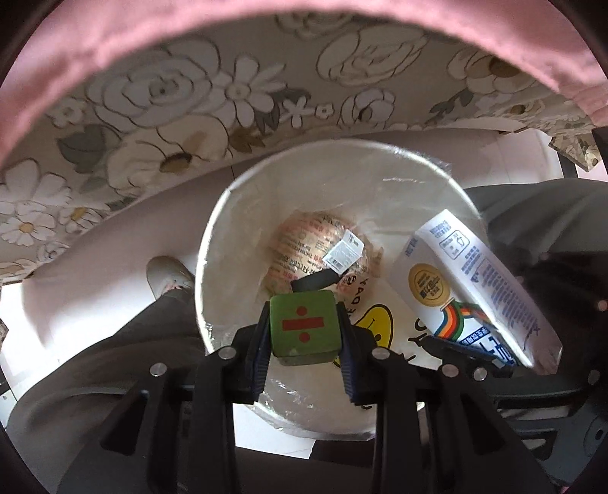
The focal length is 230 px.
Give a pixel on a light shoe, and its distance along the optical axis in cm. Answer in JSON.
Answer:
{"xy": [167, 277], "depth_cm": 36.7}

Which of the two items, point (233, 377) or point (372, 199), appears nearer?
point (233, 377)

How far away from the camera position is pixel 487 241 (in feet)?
0.538

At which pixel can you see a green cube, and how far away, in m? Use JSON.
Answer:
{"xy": [302, 327], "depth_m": 0.095}

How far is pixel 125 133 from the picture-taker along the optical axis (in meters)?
0.082

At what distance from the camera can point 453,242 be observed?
0.099 meters

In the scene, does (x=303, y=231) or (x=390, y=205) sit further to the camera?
(x=303, y=231)

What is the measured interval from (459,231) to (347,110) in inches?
4.49

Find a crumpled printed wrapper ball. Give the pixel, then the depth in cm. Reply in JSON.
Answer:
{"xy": [304, 250], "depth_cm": 37.6}

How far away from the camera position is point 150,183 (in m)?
0.138

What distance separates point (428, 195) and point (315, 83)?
0.138 meters

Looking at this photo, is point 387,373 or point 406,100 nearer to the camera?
point 387,373

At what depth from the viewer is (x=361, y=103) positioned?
13.9cm

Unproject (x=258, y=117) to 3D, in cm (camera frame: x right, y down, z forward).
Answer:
(-3.2, -8.9, 13.2)

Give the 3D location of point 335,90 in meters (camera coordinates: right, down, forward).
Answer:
(0.018, -0.105, 0.124)

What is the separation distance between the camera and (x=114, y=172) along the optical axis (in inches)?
3.93

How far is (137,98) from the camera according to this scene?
0.069 meters

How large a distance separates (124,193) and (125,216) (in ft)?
1.169

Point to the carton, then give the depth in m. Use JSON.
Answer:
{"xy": [466, 289], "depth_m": 0.088}

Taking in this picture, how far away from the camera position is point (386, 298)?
32.4 centimetres

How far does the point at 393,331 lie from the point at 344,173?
0.200 metres
